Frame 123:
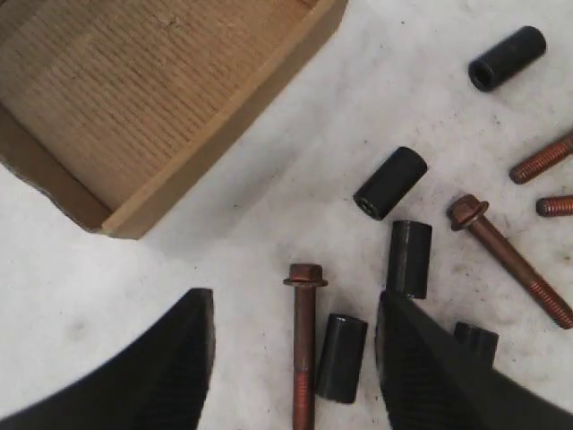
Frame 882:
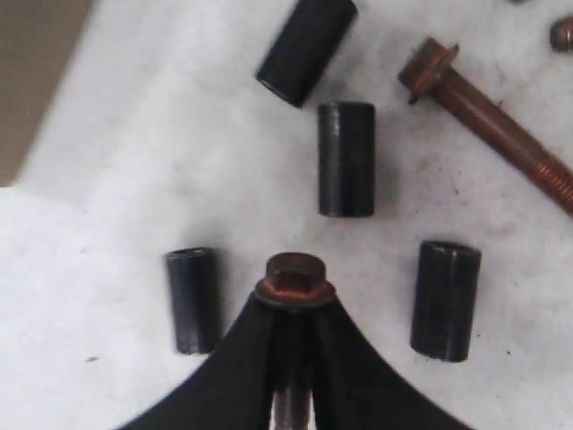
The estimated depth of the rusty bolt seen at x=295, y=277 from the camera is 99 mm.
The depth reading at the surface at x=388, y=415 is 65 mm.
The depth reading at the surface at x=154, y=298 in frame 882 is 173 mm.
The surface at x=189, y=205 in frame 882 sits 164 mm from the camera.
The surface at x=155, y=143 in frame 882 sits 161 mm from the camera.
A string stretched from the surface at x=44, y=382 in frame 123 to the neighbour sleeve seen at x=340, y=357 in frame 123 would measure 134 mm.
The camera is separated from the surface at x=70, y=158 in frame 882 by 169 mm.
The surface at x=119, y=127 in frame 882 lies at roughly 163 mm from the camera.
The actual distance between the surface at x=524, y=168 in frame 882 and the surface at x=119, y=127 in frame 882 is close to 137 mm.
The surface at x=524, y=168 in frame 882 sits 134 mm from the camera.
